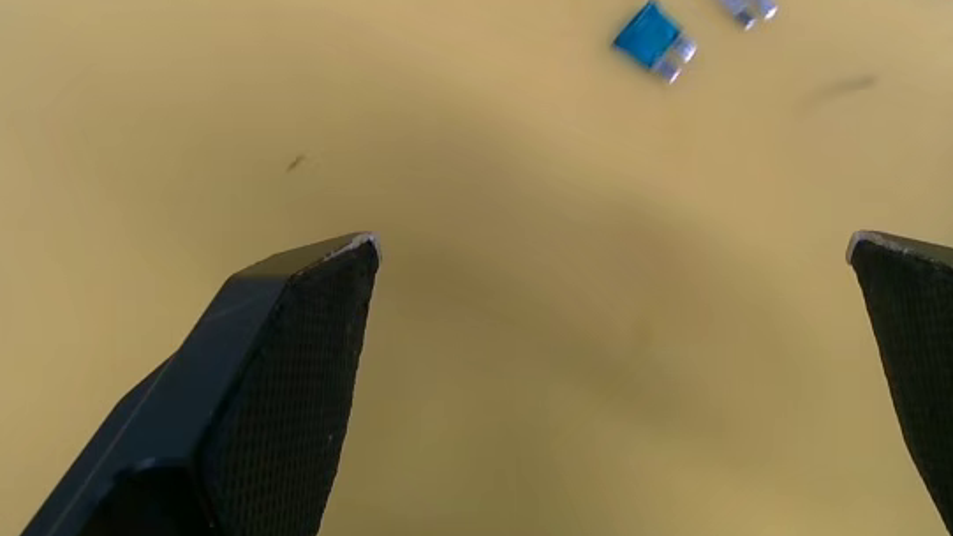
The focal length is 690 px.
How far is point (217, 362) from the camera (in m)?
0.06
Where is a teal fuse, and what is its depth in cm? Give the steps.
Location: (652, 39)
Edges: (631, 21), (687, 63)
Apparent size = √((687 − 631)² + (63 − 21)²) = 70 px
Actual size ≈ 1.9 cm
Depth = focal length × actual size ÷ apparent size = 690 × 1.9 ÷ 70 = 18.7 cm
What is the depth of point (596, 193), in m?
0.16
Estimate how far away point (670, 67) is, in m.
0.18
